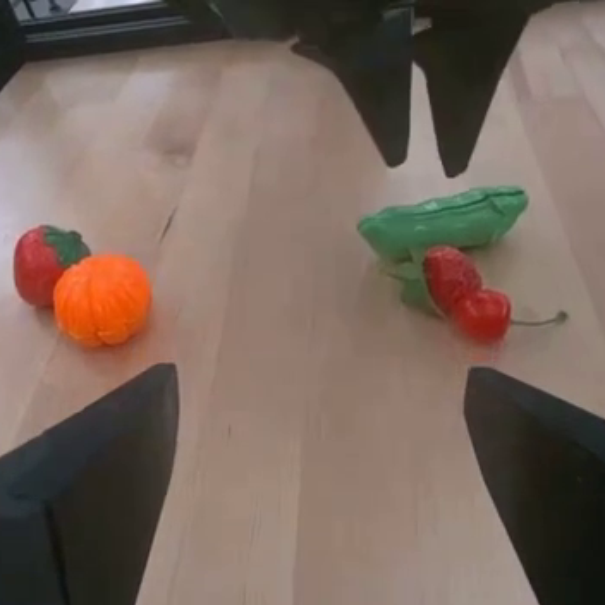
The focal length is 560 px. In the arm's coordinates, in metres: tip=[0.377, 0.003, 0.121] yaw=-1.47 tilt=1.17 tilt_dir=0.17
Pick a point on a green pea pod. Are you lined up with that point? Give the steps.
Green pea pod: pixel (466, 220)
Spot straight below the gripper: below the image
Gap right in the image ≈ 0.077 m
Gap up in the image ≈ 0.183 m
Image right, in the arm's axes = (cos(yaw), sin(yaw)) = (cos(-1.47), sin(-1.47)) = (0.101, -0.995)
Image up, in the arm's axes = (-sin(yaw), cos(yaw)) = (0.995, 0.101)
Move = gap right × image right + gap up × image up = 0.077 × (0.101, -0.995) + 0.183 × (0.995, 0.101) = (0.190, -0.058) m
Goal = tip + move = (0.377, 0.003) + (0.190, -0.058) = (0.567, -0.055) m
Distance to move = √(0.190² + (-0.058)²) = 0.199 m
Lined up (within 0.02 m)? 0.199 ≥ 0.02, so no
